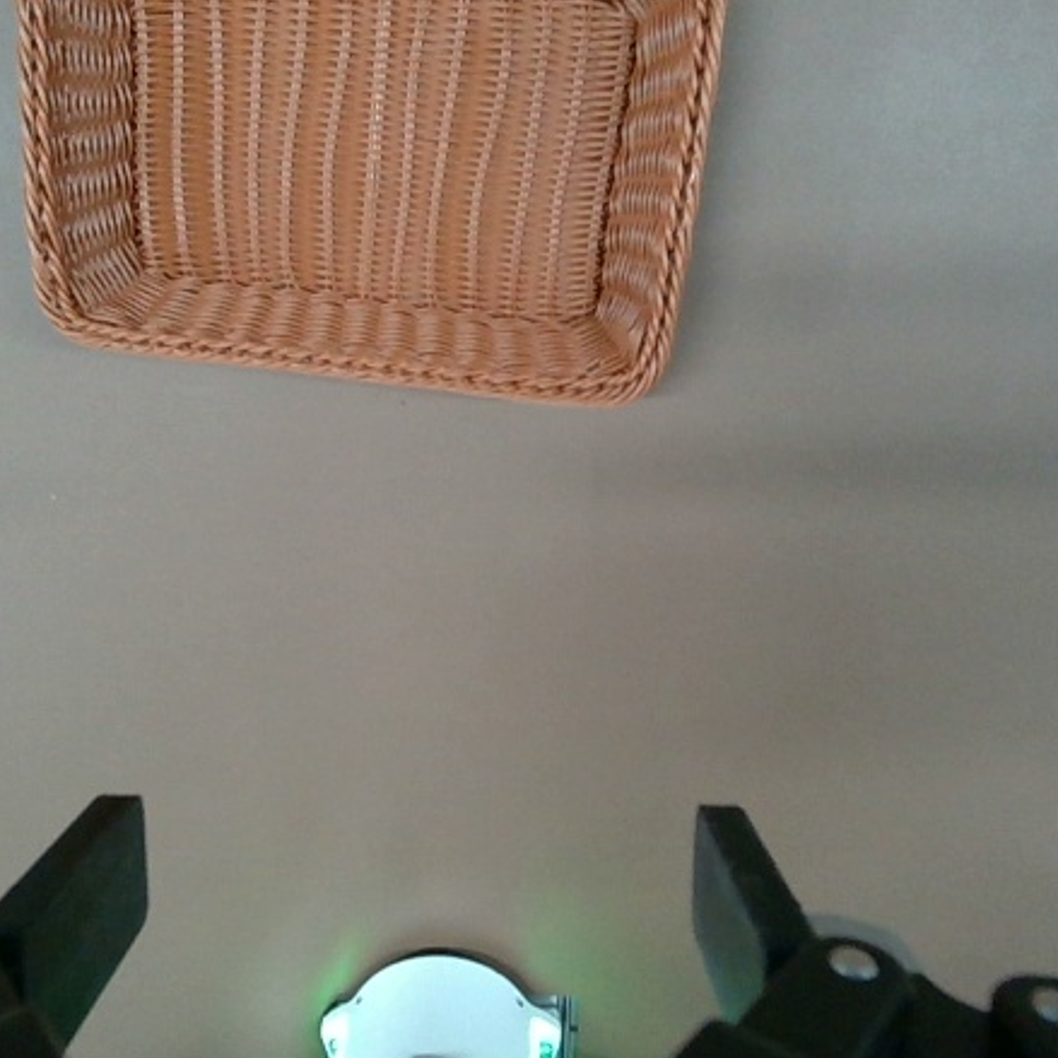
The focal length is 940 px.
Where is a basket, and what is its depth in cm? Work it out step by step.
Pixel: (389, 148)
Edge pixels: (27, 157), (702, 157)
Size in pixels = 702 - 27 = 675 px
Actual size ≈ 34.7 cm
Depth = focal length * actual size / size in pixels = 940 * 34.7 / 675 = 48.3 cm
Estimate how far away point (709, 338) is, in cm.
55.7
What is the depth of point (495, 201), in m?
0.534
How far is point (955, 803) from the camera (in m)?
0.657
